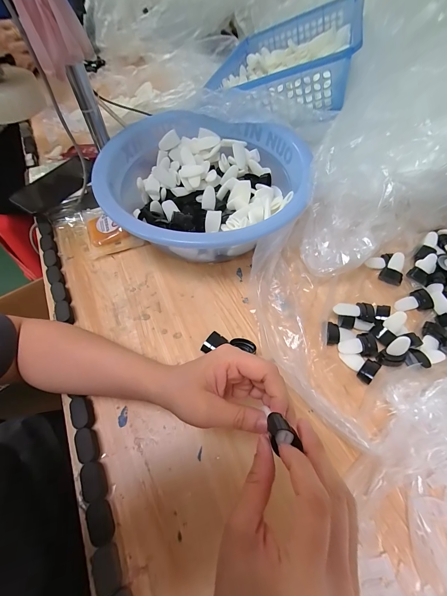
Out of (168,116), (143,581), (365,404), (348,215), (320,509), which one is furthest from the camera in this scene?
(168,116)

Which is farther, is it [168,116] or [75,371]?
[168,116]

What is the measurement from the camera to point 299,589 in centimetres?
12.0

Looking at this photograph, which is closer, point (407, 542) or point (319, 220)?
point (407, 542)

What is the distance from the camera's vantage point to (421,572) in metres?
0.249

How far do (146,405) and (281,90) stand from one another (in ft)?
1.871

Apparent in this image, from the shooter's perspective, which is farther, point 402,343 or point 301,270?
point 301,270

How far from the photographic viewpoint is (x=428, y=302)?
40.0 centimetres

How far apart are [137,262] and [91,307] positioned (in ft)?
0.352

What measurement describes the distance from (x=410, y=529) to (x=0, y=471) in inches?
17.65

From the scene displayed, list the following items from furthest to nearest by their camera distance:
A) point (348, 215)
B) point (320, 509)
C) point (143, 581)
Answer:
1. point (348, 215)
2. point (143, 581)
3. point (320, 509)

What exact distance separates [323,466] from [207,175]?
0.487 m

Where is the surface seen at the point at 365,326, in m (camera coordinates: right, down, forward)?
(0.205, 0.042, 0.378)

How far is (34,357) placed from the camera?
0.949 feet

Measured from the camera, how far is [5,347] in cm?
28.3

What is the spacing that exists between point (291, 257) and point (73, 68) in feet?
1.343

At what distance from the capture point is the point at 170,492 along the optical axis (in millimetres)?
288

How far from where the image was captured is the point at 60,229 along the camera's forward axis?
0.504 metres

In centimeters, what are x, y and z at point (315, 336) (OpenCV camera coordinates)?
(12.7, 5.4, 36.5)

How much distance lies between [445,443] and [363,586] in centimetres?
15.7

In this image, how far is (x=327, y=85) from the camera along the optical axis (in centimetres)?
45.5

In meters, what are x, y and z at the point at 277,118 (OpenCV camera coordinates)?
(0.108, -0.357, 0.521)

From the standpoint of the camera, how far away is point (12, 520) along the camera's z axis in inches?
11.02
